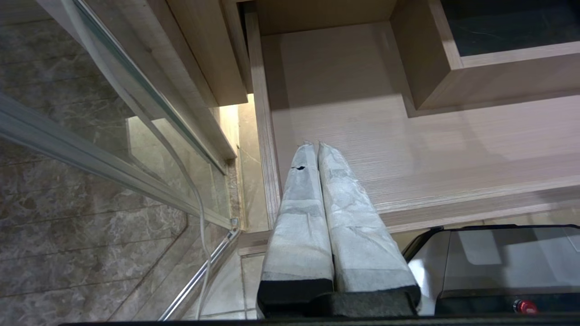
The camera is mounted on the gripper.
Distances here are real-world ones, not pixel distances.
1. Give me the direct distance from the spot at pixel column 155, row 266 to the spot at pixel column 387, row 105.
55cm
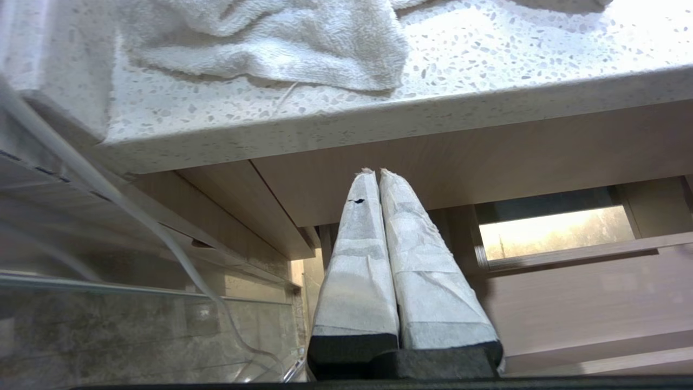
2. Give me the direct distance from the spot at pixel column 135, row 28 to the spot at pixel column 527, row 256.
61cm
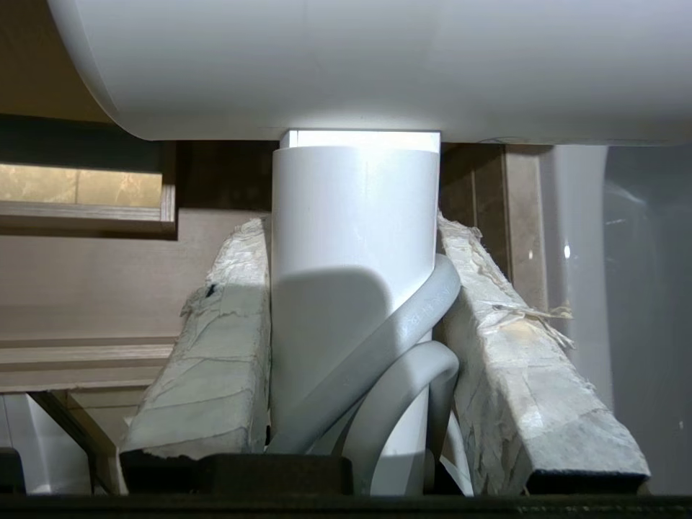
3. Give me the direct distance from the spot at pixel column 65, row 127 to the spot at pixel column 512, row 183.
63cm
